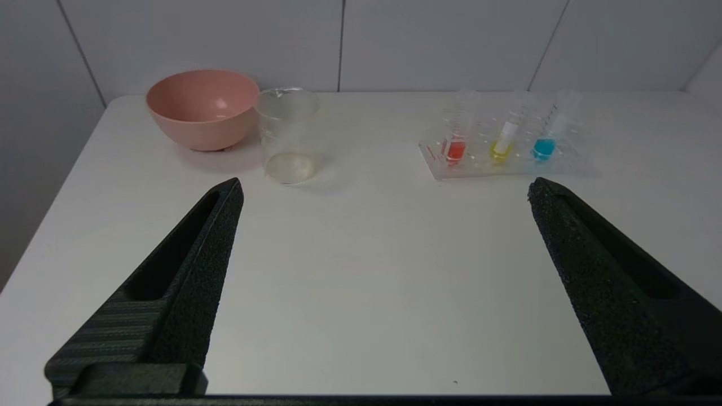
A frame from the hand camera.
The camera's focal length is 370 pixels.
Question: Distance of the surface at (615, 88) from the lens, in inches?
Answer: About 31 inches.

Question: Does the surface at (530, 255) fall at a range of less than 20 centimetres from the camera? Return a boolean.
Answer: False

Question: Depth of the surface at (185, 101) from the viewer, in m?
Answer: About 0.54 metres.

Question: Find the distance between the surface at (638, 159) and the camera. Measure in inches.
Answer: About 23 inches.

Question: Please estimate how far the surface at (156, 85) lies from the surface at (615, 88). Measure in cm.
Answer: About 88 centimetres.

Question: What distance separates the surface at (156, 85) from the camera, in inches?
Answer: About 19 inches.

